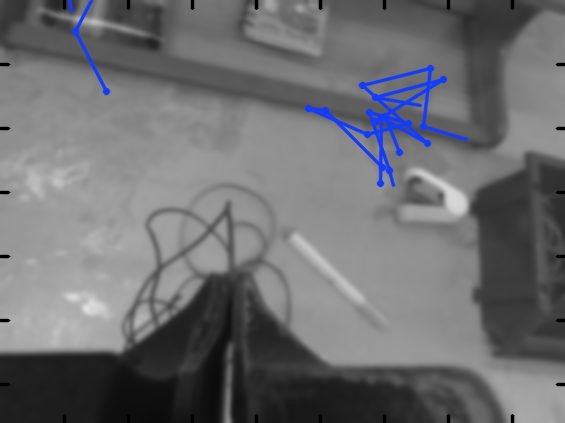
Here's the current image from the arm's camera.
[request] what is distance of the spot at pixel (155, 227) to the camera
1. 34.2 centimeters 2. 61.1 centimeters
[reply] 1.
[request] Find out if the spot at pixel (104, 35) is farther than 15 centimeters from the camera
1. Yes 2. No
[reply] 1.
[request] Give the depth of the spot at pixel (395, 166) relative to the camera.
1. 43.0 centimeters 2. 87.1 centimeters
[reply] 1.
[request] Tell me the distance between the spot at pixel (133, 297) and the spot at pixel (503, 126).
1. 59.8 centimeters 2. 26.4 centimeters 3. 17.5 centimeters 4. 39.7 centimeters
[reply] 4.
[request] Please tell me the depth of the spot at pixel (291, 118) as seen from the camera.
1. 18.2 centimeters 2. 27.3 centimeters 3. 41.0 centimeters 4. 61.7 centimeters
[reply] 3.
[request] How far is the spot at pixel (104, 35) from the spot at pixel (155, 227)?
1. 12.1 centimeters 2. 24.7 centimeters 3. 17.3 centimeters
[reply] 3.
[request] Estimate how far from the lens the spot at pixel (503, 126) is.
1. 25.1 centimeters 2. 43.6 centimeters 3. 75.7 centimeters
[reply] 2.
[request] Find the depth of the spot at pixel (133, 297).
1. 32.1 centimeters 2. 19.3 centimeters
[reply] 1.
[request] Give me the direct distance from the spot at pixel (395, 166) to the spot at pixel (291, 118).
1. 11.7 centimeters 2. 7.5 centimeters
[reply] 1.
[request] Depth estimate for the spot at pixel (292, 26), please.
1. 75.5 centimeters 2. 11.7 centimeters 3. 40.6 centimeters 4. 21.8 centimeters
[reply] 3.
